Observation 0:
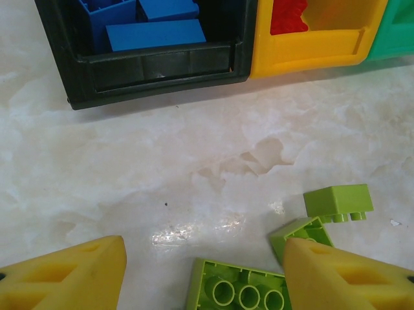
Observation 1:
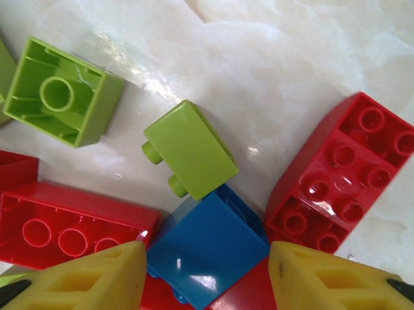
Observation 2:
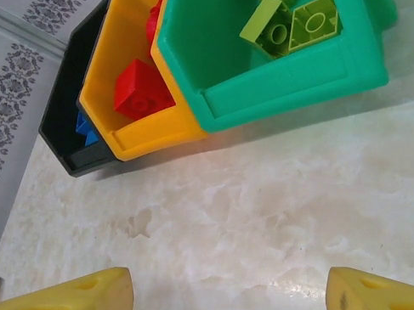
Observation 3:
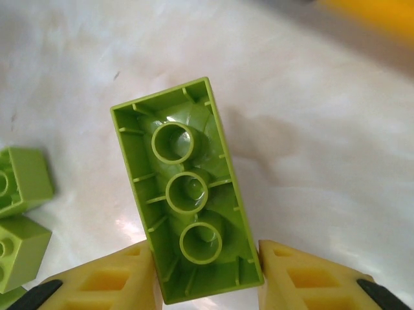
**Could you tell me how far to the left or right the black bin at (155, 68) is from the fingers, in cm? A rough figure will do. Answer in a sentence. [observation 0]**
The side offset from the fingertips to the black bin at (155, 68) works out to 3 centimeters left.

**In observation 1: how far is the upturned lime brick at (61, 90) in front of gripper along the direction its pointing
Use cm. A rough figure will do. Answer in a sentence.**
The fingertips would come level with the upturned lime brick at (61, 90) after a forward move of 3 centimeters.

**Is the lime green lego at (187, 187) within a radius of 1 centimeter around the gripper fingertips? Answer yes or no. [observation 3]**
No

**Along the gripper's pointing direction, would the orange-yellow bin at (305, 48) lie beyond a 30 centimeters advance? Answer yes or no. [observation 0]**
No

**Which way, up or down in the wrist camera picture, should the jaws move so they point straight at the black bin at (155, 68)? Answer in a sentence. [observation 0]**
Aiming the end effector at the black bin at (155, 68) requires, in the camera image, a move up.

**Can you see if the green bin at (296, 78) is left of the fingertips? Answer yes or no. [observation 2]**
No

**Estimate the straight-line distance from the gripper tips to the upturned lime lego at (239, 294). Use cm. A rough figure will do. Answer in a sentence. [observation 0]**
The distance from the fingertips to the upturned lime lego at (239, 294) is 7 centimeters.

